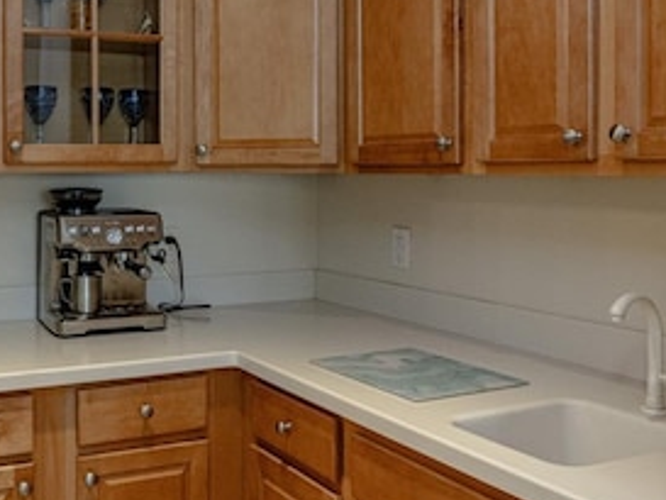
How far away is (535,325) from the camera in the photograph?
2116mm

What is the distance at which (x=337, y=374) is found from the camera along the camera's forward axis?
1889mm

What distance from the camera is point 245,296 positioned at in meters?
2.74

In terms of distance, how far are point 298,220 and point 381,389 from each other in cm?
114

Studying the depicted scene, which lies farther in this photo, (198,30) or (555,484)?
(198,30)

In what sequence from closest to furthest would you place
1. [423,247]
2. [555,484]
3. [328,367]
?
[555,484]
[328,367]
[423,247]

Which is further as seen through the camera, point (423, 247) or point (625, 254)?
point (423, 247)

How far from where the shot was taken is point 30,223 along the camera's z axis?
2.36 metres

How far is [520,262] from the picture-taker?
2.14 meters

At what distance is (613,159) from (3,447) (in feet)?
4.50

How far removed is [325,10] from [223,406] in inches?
41.7

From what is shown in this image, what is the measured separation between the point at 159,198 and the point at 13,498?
3.37 ft

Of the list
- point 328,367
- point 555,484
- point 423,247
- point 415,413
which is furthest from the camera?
point 423,247

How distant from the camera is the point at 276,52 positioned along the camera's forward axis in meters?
2.22

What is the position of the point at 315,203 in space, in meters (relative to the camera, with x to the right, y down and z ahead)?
(-0.07, -0.16, 2.86)

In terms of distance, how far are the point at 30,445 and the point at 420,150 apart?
3.62 feet

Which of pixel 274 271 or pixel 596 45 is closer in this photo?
pixel 596 45

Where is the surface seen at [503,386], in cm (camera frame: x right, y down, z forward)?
(34, 27, 183)

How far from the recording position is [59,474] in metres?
1.89

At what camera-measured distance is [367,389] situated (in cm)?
178

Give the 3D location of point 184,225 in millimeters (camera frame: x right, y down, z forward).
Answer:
(-473, -77, 2611)

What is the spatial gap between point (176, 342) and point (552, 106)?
1108 millimetres

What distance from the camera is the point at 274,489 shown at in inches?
78.9
